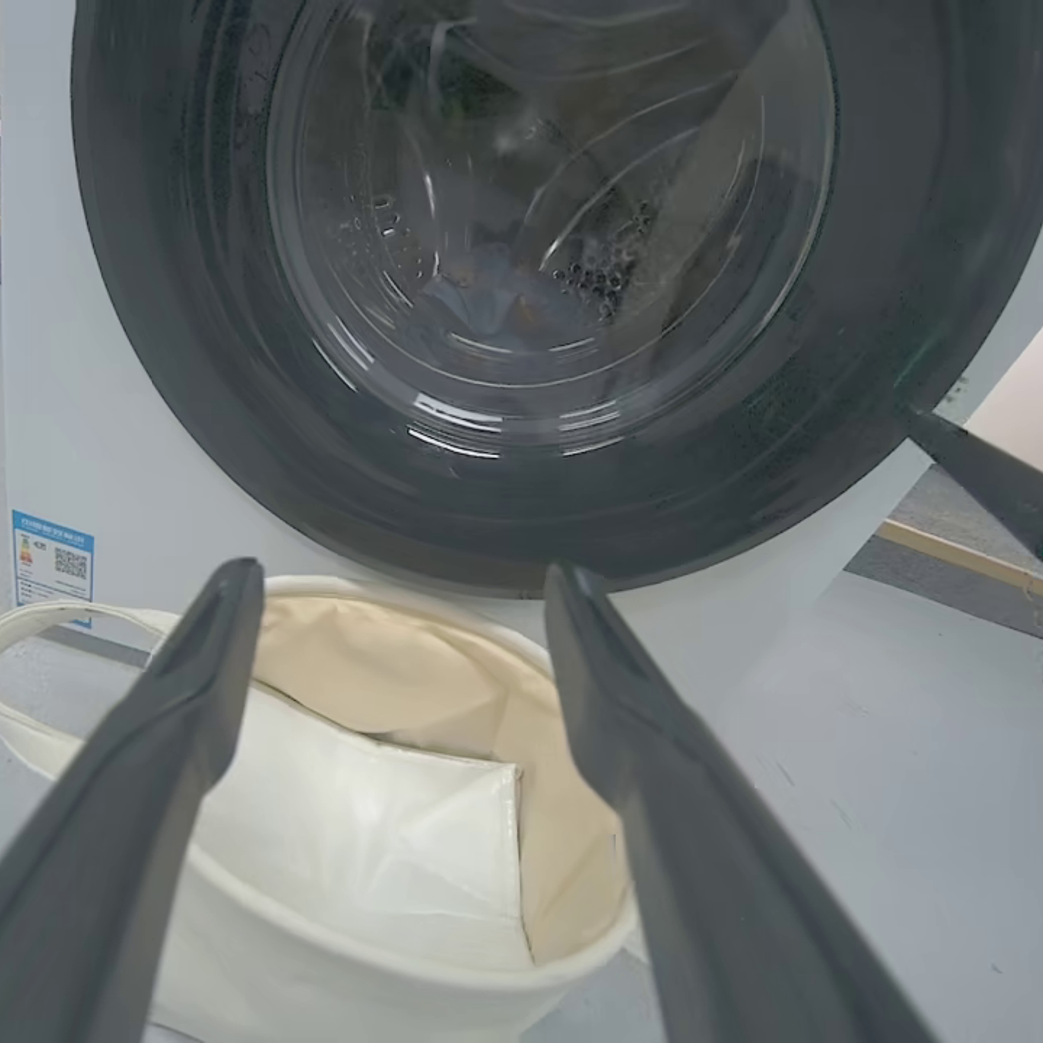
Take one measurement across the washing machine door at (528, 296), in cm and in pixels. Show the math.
Physical size: about 47.1 cm
Endpoints: (110, 296), (1007, 296)
Size in the image = 1007 - 110 = 897 px
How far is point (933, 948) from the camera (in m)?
0.66
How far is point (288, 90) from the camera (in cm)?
38.0
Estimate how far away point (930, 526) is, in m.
1.21
